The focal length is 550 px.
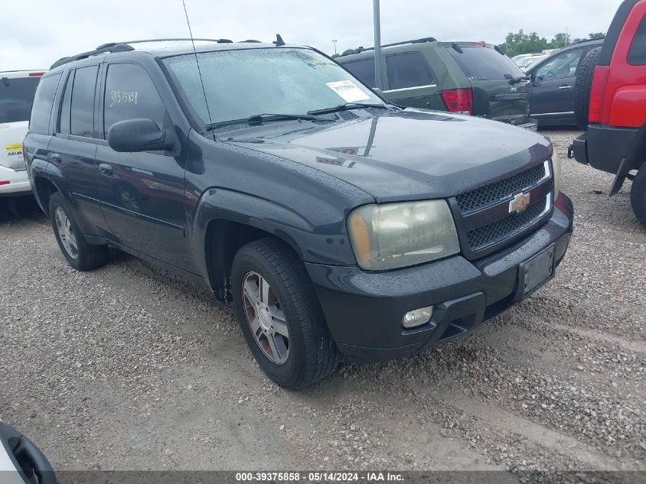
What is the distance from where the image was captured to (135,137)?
2950 millimetres

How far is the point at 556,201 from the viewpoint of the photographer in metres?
3.14

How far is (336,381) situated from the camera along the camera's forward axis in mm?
2957

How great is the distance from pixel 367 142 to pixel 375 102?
1196mm

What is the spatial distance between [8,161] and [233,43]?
4450 mm

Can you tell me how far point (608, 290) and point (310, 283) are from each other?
227 centimetres

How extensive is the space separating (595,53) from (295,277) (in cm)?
420

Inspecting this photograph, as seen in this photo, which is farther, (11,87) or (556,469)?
(11,87)

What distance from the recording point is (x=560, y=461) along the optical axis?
2.24 meters

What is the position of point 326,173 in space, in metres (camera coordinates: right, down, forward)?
(0.01, -0.29, 2.38)

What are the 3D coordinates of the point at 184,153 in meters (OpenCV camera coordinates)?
(-0.77, -0.49, 3.05)

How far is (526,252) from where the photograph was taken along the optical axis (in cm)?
262

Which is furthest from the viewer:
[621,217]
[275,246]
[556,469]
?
[621,217]

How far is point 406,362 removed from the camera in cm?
304

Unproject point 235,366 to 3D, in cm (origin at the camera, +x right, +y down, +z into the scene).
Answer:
(-51, 73, 321)

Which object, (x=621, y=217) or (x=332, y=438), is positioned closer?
(x=332, y=438)

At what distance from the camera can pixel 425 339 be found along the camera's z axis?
234 cm

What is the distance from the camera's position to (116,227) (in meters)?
3.93

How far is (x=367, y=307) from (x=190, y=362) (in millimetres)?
1510

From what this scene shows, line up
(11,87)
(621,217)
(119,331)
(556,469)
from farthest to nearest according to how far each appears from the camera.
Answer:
(11,87) > (621,217) > (119,331) > (556,469)

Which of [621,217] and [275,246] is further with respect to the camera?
[621,217]

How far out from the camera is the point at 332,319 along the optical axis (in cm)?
238

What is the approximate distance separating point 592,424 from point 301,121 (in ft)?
7.21
